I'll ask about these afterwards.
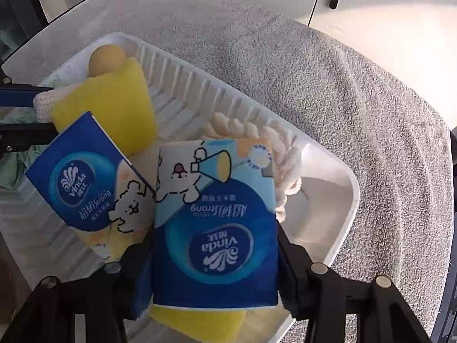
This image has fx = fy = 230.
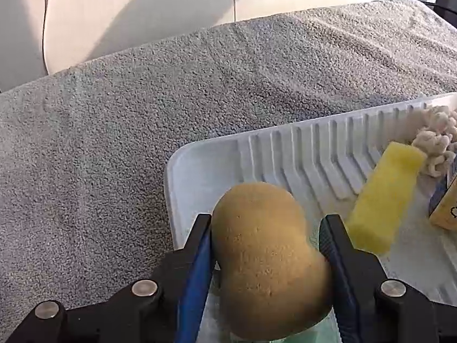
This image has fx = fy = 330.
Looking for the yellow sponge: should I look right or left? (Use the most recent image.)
right
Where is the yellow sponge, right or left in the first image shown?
left
